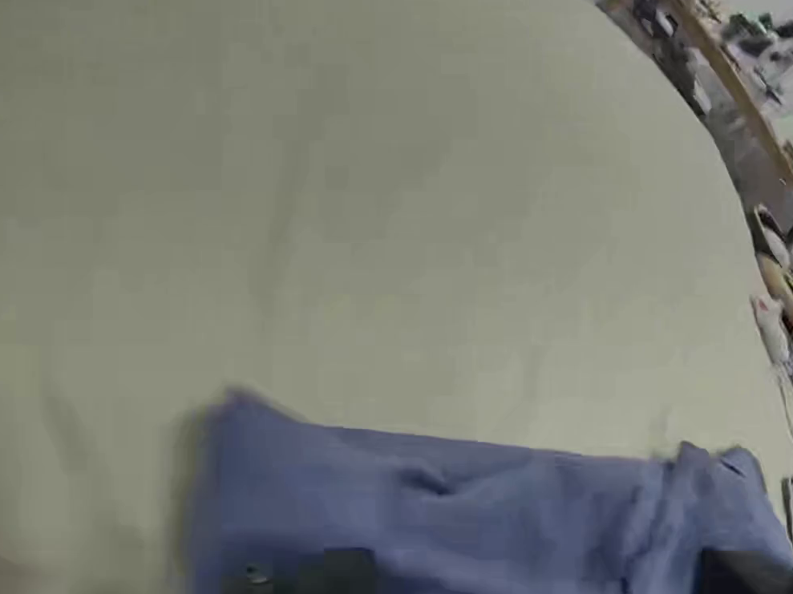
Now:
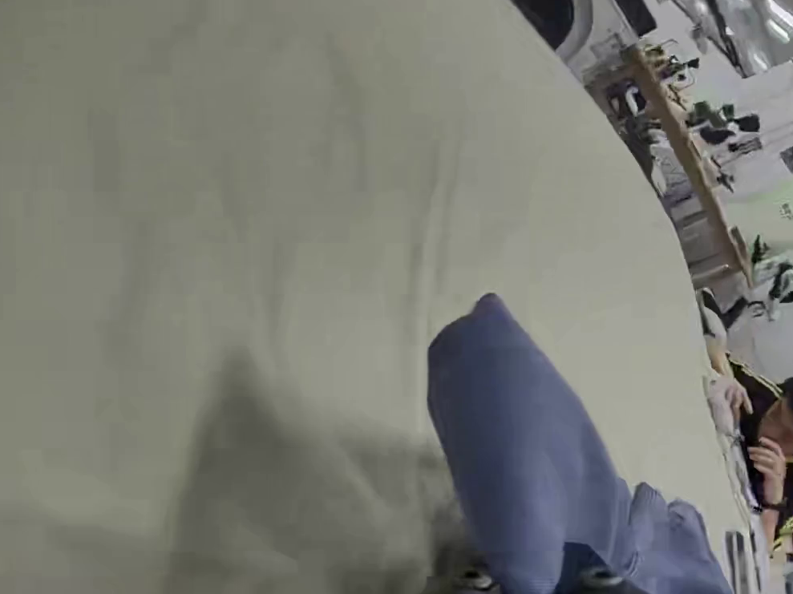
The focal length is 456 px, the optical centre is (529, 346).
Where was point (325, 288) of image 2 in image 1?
[158, 249]
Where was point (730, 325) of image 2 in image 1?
[791, 244]
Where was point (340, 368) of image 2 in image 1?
[172, 340]
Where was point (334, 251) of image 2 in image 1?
[174, 204]
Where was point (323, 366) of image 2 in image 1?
[150, 341]
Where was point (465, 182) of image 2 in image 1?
[386, 97]
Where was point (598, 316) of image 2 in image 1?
[597, 236]
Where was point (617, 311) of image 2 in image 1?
[627, 229]
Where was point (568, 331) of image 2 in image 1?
[548, 256]
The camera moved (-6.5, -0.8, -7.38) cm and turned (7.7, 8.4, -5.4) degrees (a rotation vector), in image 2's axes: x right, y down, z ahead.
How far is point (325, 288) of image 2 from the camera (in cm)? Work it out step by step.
Same point in image 1: (158, 249)
Lens distortion: too large to triangulate
Depth by eye ≈ 19.1 cm
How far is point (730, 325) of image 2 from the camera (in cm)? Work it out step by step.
Same point in image 1: (791, 244)
Lens distortion: too large to triangulate
Depth by eye ≈ 431.6 cm
